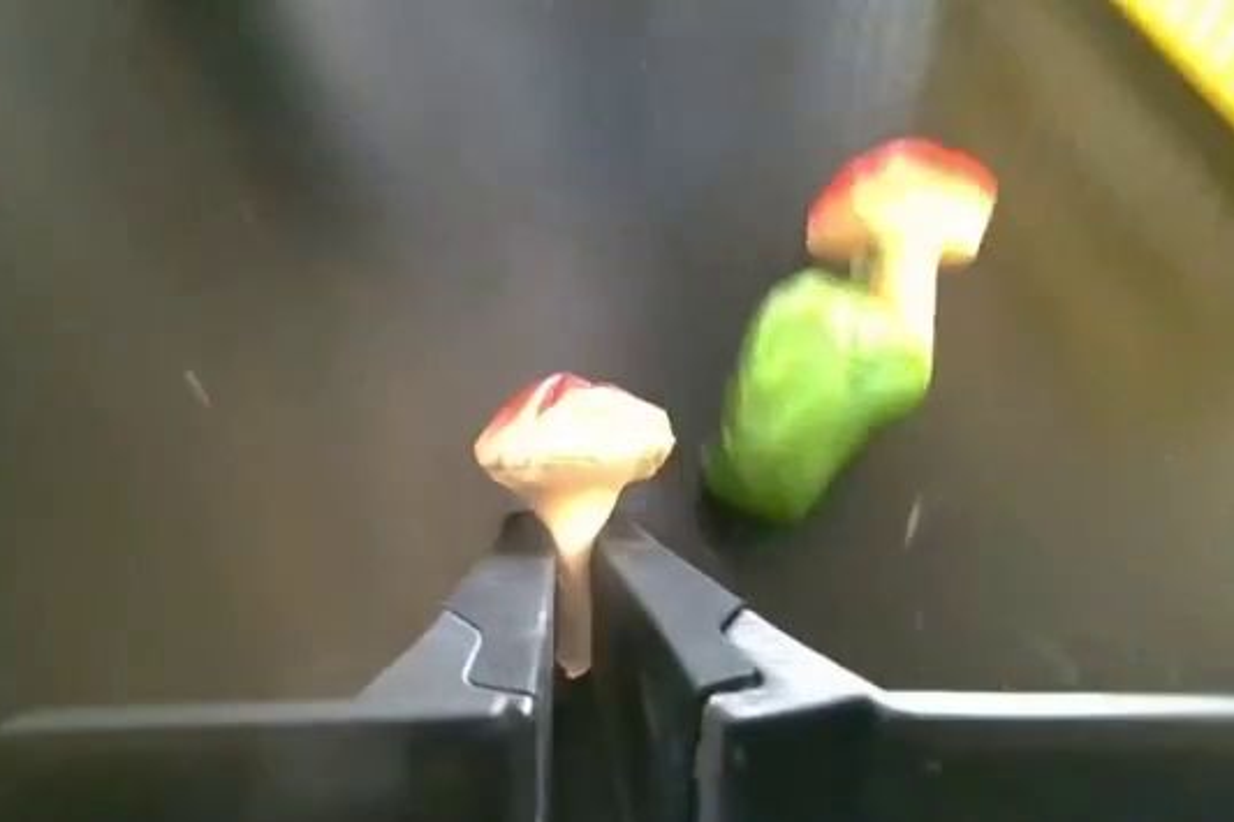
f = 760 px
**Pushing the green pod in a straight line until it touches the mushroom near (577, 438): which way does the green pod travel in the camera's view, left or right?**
Left.

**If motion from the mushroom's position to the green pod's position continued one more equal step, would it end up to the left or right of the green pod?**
Right.

